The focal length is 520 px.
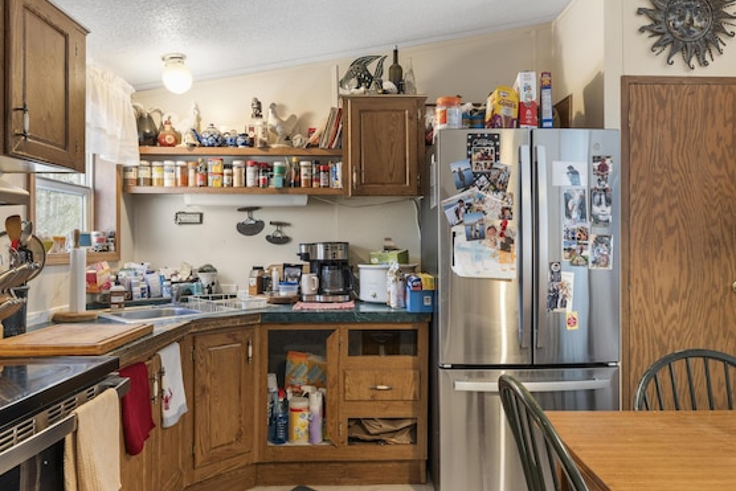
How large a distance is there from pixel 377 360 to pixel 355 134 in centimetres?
123

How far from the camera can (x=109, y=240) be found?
299cm

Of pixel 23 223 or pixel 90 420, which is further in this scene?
pixel 23 223

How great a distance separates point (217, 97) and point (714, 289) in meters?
2.95

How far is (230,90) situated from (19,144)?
1760 millimetres

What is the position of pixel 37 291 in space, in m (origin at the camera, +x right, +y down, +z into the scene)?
(-1.44, 0.20, 2.30)

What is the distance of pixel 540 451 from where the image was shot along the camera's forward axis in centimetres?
227

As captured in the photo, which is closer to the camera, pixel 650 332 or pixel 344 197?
pixel 650 332

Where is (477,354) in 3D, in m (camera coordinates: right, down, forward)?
(0.49, 0.49, 2.33)

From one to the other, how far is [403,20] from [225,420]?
2260 mm

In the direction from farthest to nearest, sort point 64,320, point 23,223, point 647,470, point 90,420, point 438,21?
point 438,21
point 64,320
point 23,223
point 90,420
point 647,470

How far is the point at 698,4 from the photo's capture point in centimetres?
249

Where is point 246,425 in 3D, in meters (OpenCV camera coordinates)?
(-0.59, 0.88, 2.56)

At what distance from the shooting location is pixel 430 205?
8.61ft

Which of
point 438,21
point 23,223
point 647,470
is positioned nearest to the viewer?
point 647,470

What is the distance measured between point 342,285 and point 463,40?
1.70 meters

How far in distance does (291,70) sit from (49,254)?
1727 millimetres

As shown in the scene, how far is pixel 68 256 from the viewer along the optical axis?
2.51 m

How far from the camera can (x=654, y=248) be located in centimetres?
250

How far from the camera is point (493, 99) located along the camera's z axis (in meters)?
2.48

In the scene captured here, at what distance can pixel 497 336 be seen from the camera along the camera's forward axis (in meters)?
2.31

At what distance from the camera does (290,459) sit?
2.63m

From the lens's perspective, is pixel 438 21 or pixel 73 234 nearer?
pixel 73 234
